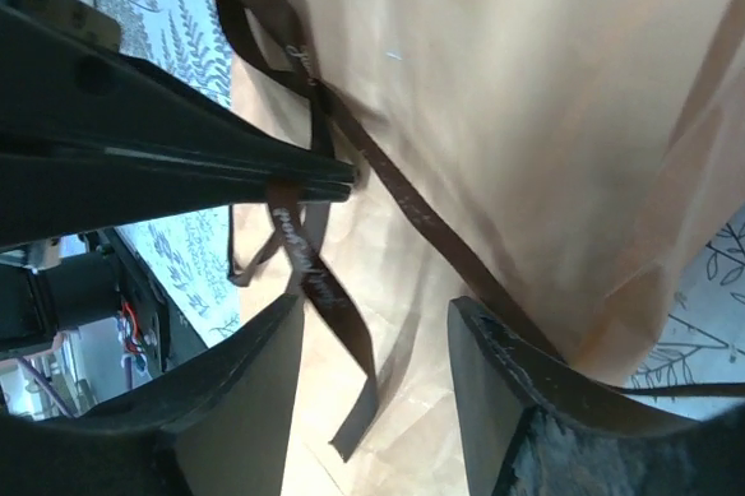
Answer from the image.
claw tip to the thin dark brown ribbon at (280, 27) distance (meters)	0.082
